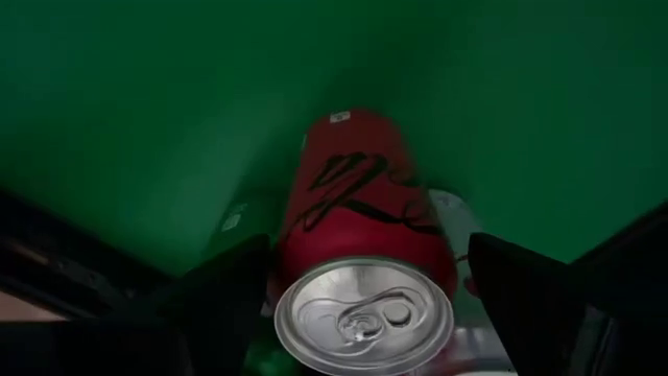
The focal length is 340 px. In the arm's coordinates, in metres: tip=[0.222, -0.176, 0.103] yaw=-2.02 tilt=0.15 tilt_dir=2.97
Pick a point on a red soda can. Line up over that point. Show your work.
Red soda can: pixel (355, 198)
Spot straight below the gripper: (367, 250)
Offset right in the image: about -0.004 m
Offset up in the image: about 0.017 m
Image right, in the arm's axes = (cos(yaw), sin(yaw)) = (cos(-2.02), sin(-2.02)) = (-0.434, -0.901)
Image up, in the arm's axes = (-sin(yaw), cos(yaw)) = (0.901, -0.434)
Move = offset right * image right + offset up * image up = -0.004 * (-0.434, -0.901) + 0.017 * (0.901, -0.434) = (0.017, -0.004) m
Target = tip + move = (0.222, -0.176) + (0.017, -0.004) = (0.239, -0.180) m
Length of the move = sqrt(0.017^2 + (-0.004)^2) = 0.017 m
Lined up already (within 0.02 m)? 0.017 < 0.02, so yes
